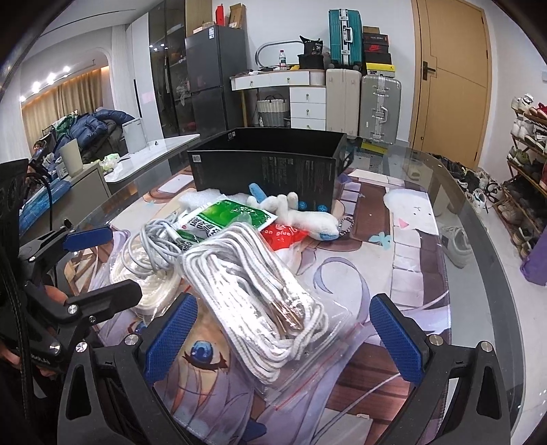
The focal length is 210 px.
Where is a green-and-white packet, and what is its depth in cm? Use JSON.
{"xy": [226, 215], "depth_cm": 18.9}
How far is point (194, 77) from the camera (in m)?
1.719
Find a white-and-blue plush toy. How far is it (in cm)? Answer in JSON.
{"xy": [297, 214], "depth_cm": 19.9}
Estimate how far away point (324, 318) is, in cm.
12.4
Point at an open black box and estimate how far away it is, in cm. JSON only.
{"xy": [263, 161], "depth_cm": 20.0}
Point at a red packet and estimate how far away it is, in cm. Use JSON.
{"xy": [283, 236], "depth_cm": 17.5}
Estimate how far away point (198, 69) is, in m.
1.639
